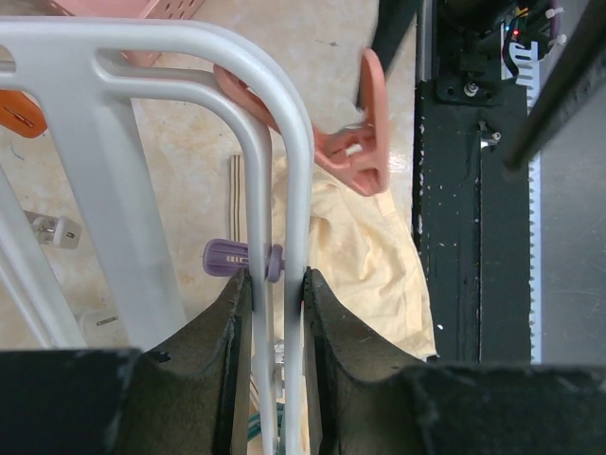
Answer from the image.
(1) From the camera's viewpoint, is point (x=73, y=326) closer in than point (x=182, y=31)? Write 1 for yes and 0 for no.
Solution: 0
(2) I want to know how far point (x=552, y=209) is from the camera.
Solution: It's roughly 42.5 centimetres from the lens.
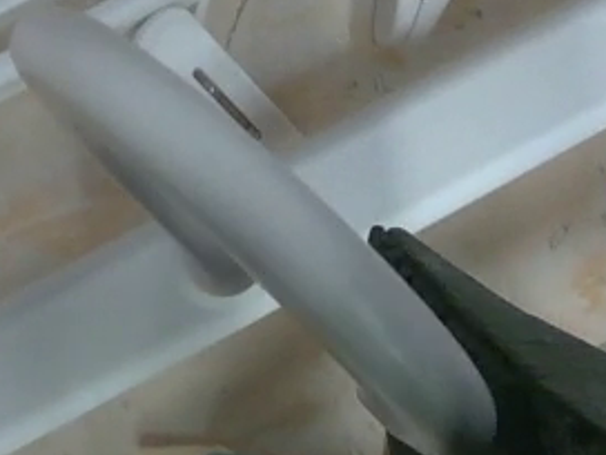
(3) From the camera's viewpoint, is point (x=366, y=175) closer in than point (x=259, y=56)? Write 1 for yes and 0 for no.
Solution: 1
(4) I want to know how far point (x=194, y=320) is from the camera.
Solution: It's roughly 17.7 centimetres from the lens.
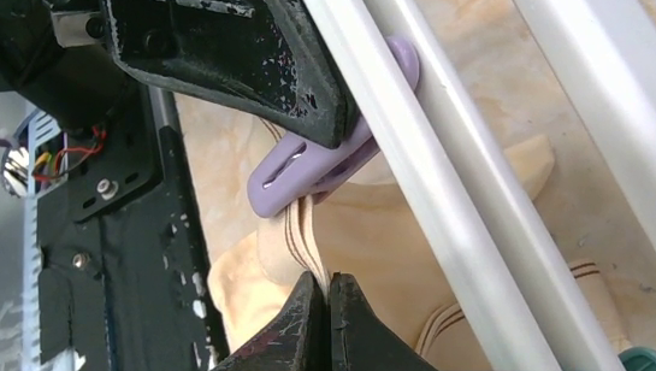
(5) From the camera's viewpoint, is point (x=349, y=57) closer in than point (x=155, y=219)? Write 1 for yes and 0 for no.
Solution: 1
(6) I want to know how far point (x=206, y=366) is from the camera.
Solution: It's roughly 26.7 centimetres from the lens.
